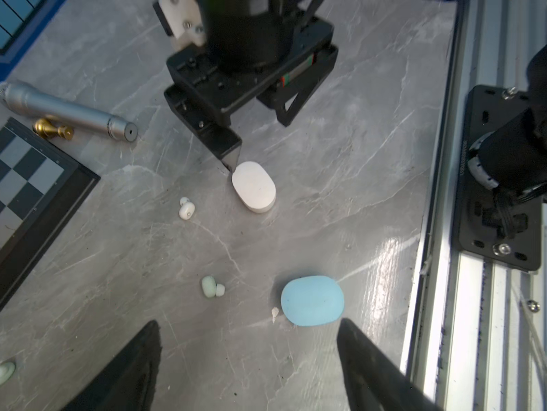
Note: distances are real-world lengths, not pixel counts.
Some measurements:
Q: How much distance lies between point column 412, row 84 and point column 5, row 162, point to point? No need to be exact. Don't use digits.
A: twenty-two inches
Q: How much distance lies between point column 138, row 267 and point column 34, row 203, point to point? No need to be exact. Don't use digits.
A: six inches
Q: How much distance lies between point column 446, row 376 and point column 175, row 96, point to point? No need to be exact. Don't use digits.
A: thirteen inches
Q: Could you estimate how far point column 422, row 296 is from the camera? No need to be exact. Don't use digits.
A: ten inches
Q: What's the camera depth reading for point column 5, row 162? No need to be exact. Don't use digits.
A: eleven inches
